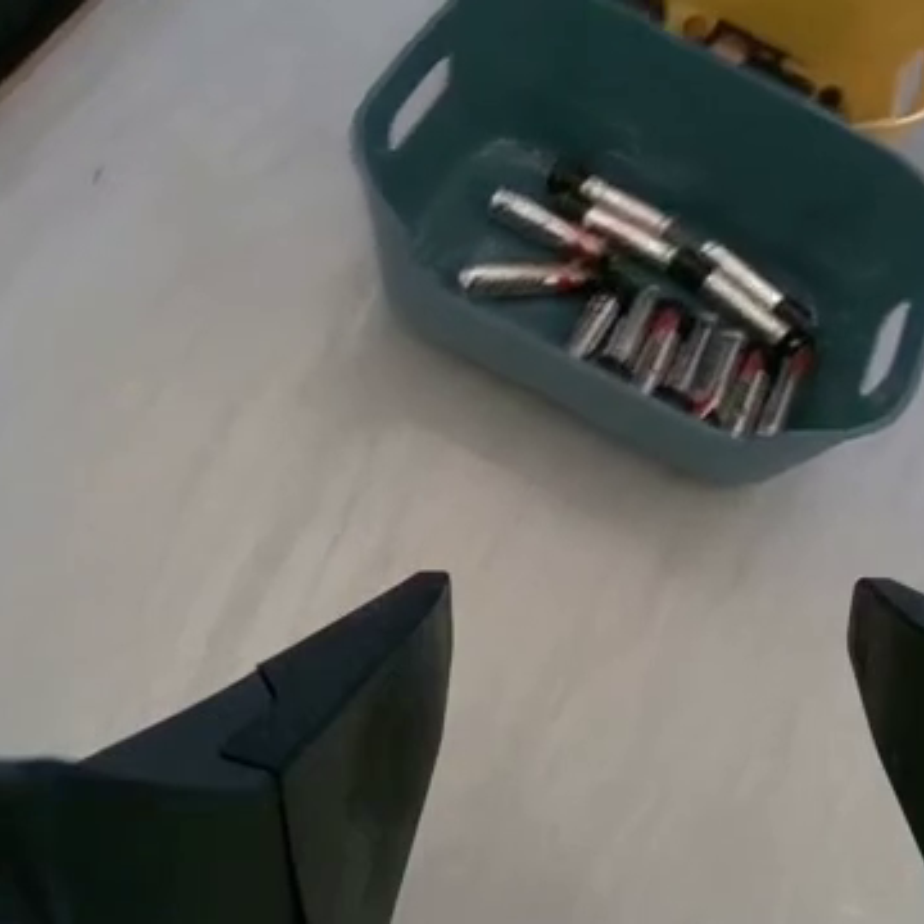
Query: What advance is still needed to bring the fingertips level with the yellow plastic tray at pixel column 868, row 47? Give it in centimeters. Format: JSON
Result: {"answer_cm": 24.8}
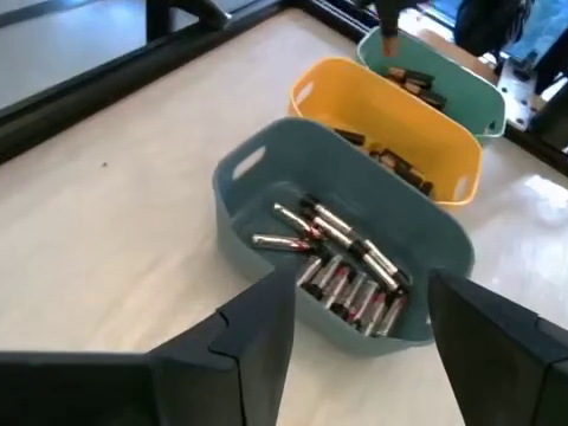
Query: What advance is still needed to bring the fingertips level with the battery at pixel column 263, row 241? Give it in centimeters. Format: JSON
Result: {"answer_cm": 13.5}
